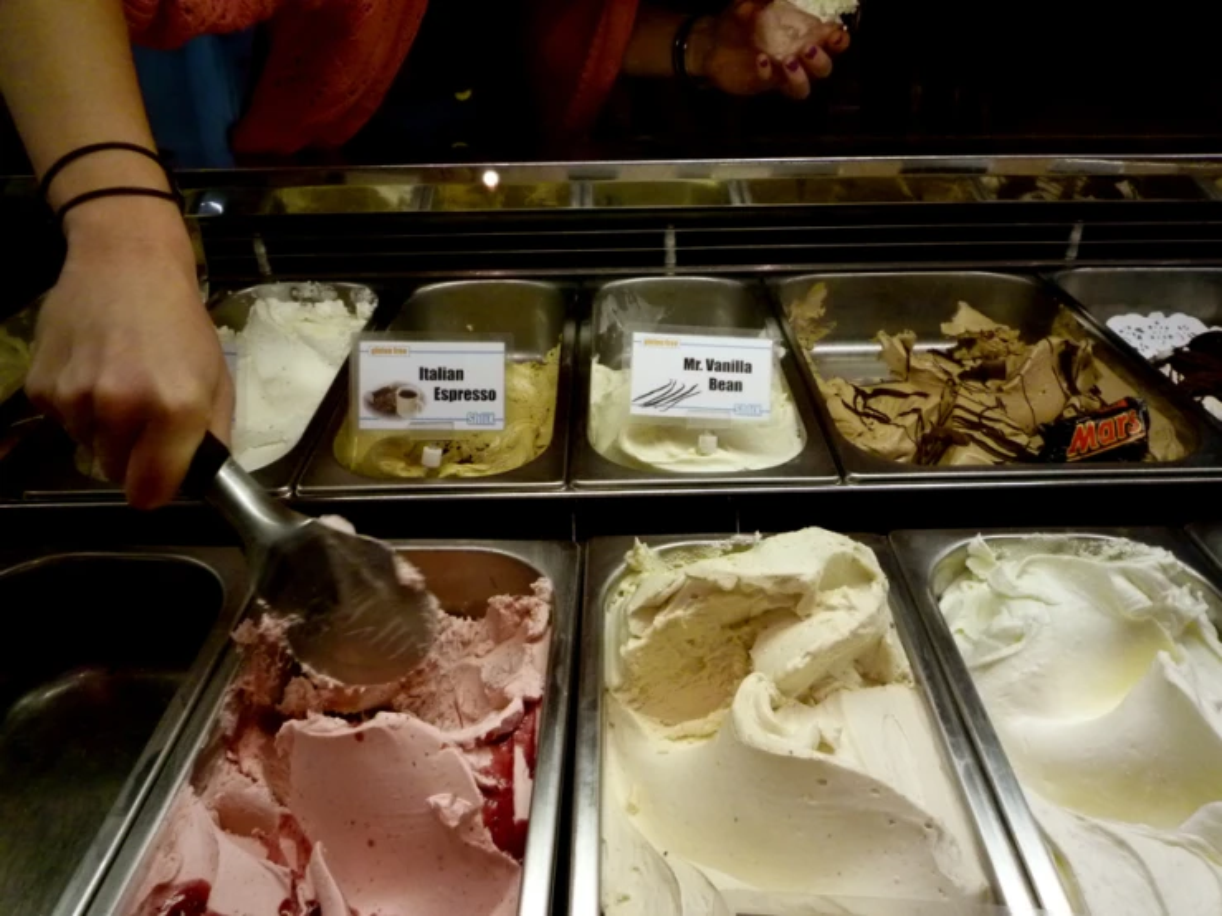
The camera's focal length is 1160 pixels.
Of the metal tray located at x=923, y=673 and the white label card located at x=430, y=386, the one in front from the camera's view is the metal tray.
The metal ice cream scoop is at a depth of 0.54m.
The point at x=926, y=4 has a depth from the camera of 0.93m.
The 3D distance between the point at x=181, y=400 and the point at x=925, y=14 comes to 0.70m.
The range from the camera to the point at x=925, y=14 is 0.93m.
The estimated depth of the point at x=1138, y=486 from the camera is 0.66m.
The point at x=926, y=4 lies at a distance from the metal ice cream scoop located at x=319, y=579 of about 0.69m.
